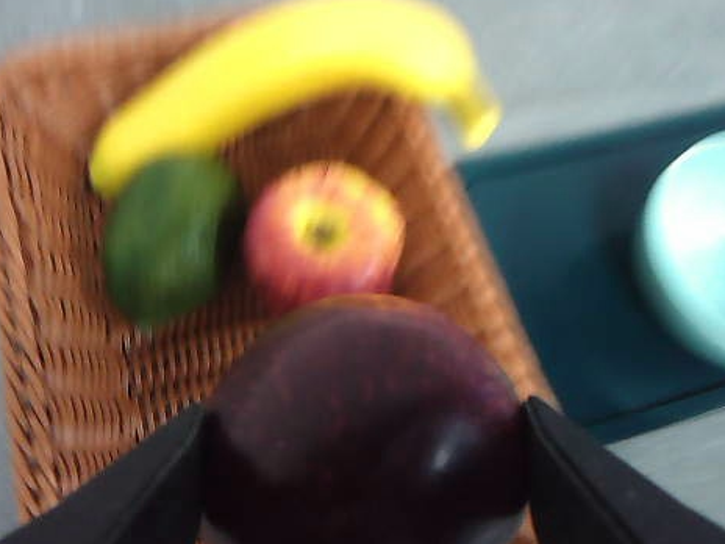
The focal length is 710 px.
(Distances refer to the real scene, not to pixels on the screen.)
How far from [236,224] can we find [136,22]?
0.179 meters

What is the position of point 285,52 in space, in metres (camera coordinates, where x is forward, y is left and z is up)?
(0.318, 0.035, 0.099)

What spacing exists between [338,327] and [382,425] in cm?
2.0

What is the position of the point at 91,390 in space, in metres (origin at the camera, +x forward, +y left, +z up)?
(0.302, 0.114, -0.050)

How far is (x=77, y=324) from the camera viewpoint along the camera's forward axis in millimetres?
309

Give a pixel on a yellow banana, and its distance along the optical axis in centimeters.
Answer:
(286,61), 31.8 centimeters

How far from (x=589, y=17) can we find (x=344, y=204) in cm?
25.9

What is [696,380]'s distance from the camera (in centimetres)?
36.3

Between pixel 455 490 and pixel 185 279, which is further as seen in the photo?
pixel 185 279

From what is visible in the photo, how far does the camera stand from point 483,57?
43.5 cm

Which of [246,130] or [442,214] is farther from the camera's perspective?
[246,130]

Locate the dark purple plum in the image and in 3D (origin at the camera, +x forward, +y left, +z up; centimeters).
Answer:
(364,461), at (9.9, 0.0, -2.6)

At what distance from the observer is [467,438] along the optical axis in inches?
4.05

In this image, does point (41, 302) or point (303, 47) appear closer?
point (41, 302)

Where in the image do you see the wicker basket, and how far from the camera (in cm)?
(36, 299), 29.1 cm

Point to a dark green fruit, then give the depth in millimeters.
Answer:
(169, 233), 301 millimeters

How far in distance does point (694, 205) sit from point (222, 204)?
0.254m

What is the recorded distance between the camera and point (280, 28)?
32.3 cm

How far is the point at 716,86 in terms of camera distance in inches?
17.49

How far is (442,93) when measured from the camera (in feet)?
1.006

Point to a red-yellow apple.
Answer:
[322,230]

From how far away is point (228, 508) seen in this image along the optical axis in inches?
4.17
